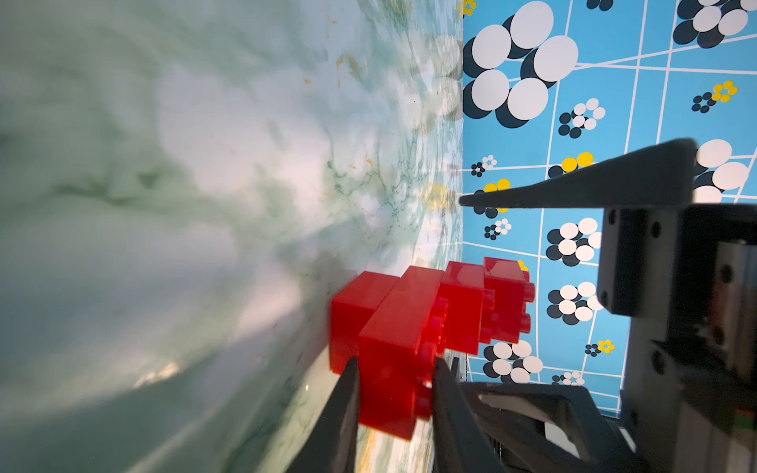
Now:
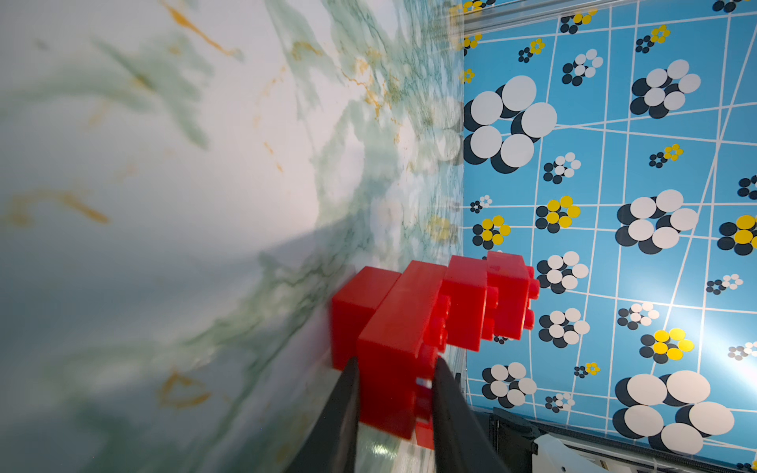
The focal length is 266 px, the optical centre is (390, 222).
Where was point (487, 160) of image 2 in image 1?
[492, 112]
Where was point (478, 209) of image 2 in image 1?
[480, 172]
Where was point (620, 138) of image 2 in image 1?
[657, 77]
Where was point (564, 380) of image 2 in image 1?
[573, 359]
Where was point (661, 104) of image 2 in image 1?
[715, 28]
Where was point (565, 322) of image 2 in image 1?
[578, 297]
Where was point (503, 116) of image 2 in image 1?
[511, 56]
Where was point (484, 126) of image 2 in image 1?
[488, 70]
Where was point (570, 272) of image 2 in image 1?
[586, 242]
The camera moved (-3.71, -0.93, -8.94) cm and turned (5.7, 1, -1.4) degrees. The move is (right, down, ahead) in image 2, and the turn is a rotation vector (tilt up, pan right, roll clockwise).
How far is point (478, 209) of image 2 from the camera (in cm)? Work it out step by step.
In image 1: (480, 172)
Lens distortion: small
With the camera's turn undone = (480, 172) rotated by (-5.7, -1, 1.4) degrees = (475, 201)
Disparity in y = 201 − 209 = -8 px, too small to triangulate
Estimated depth ≈ 72.6 cm
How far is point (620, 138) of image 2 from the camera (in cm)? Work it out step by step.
In image 1: (657, 77)
Lens distortion: small, but non-square pixels can throw off triangulation
Estimated depth ≈ 60.5 cm
